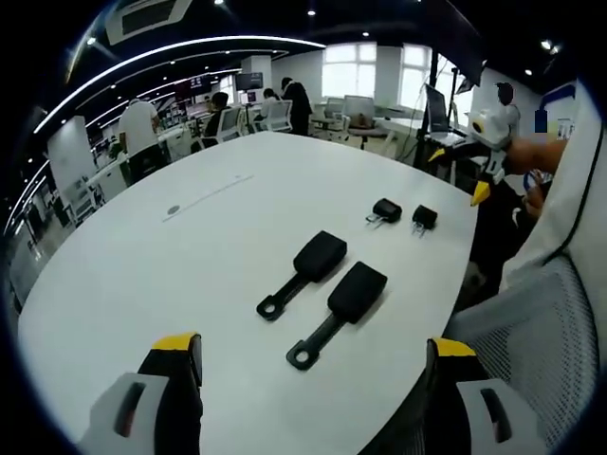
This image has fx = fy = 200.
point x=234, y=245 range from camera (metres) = 0.329
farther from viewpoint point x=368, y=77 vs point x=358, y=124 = point x=368, y=77
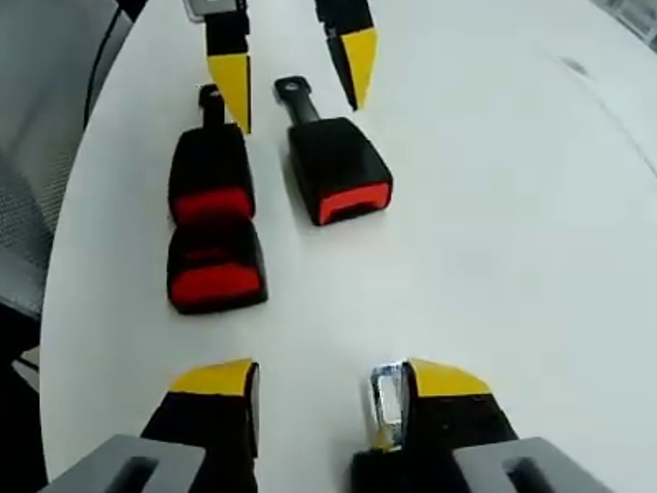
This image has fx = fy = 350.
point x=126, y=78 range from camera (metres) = 0.294
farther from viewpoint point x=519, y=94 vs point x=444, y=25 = point x=444, y=25
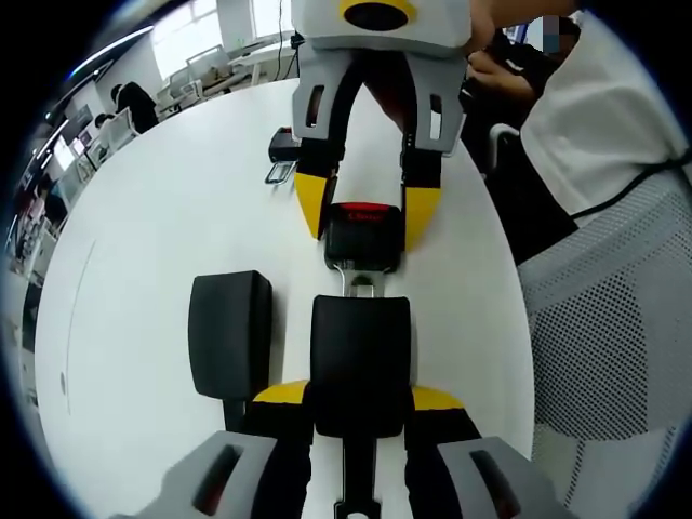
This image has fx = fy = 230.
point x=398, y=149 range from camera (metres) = 0.208
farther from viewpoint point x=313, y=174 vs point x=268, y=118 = point x=268, y=118
